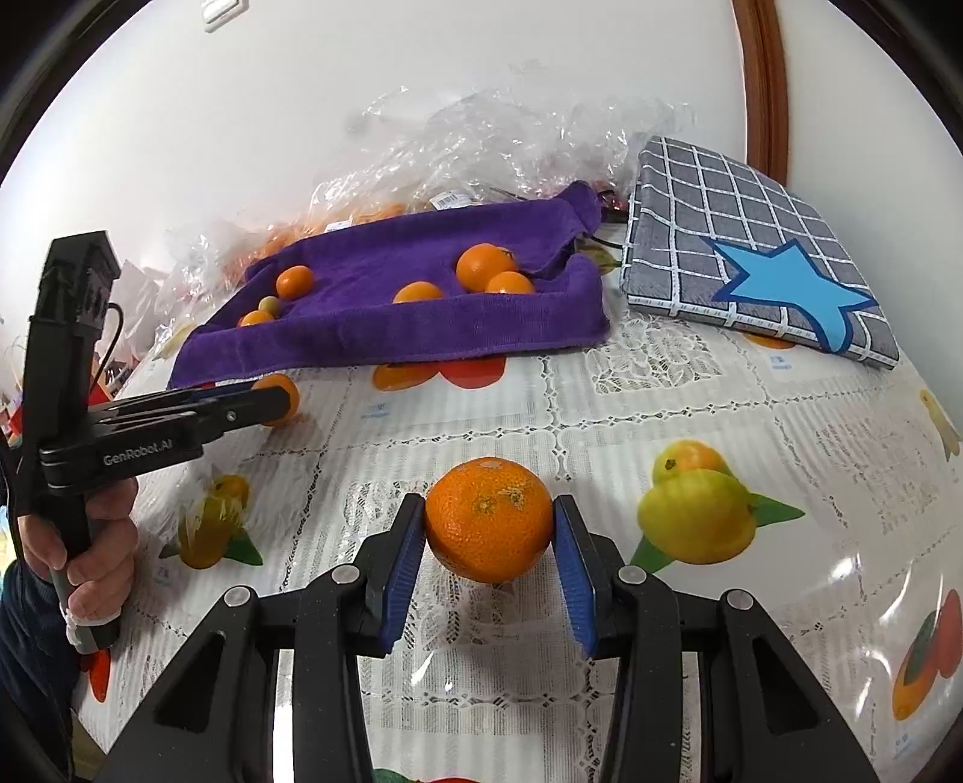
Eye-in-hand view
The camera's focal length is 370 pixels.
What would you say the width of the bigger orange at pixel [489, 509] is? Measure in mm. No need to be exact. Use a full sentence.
The real-world width of the bigger orange at pixel [489, 509] is close to 36 millimeters.
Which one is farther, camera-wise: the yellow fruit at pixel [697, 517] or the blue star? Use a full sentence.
Depth comparison of the yellow fruit at pixel [697, 517] and the blue star: the farther is the blue star.
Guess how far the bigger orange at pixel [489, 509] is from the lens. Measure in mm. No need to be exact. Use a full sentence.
The camera sees the bigger orange at pixel [489, 509] at a depth of 99 millimeters.
